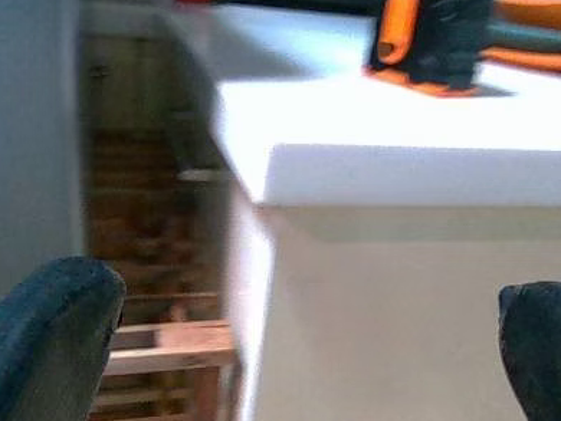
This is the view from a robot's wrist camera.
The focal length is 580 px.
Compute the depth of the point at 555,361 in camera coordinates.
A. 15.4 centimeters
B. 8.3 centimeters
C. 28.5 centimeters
B.
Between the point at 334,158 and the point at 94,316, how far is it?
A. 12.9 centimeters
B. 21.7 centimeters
B.
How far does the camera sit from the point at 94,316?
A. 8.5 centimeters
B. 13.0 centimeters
A.
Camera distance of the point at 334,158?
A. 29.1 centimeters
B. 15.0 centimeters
A.
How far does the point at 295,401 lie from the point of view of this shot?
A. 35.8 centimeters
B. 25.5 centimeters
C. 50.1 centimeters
A.
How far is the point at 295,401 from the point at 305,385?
1.4 centimeters
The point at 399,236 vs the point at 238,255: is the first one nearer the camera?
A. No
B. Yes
B.
